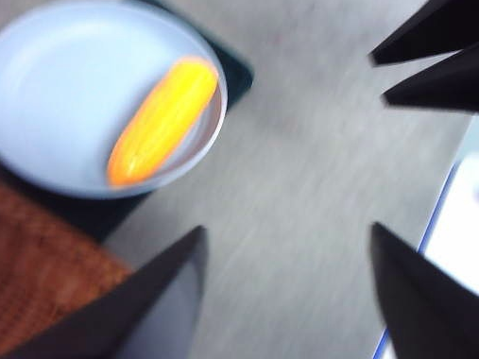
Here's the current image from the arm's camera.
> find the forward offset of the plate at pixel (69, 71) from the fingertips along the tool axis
Projected onto the approach axis, the distance from the fingertips to the plate at pixel (69, 71) comes to 29.4 cm.
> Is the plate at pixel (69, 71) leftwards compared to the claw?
Yes.
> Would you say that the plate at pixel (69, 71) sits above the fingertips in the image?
Yes.
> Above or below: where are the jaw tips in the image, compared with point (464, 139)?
In the image, the jaw tips are below point (464, 139).
